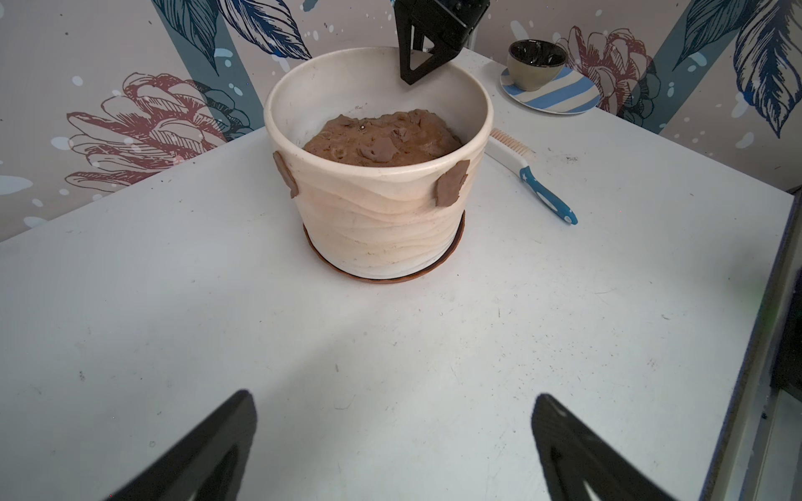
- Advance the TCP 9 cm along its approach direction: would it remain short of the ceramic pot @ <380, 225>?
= Yes
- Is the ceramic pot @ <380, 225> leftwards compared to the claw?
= Yes
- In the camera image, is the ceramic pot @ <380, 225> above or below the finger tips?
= Above
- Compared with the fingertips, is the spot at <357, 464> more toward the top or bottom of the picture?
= Bottom
